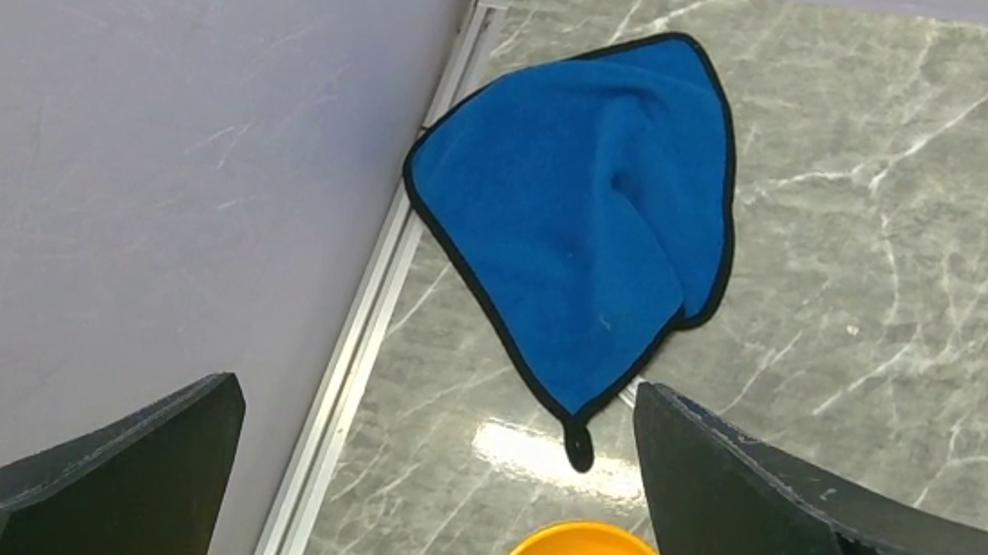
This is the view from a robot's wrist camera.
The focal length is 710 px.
The breadth of the blue cloth at (571, 187) is about 22.5 cm.
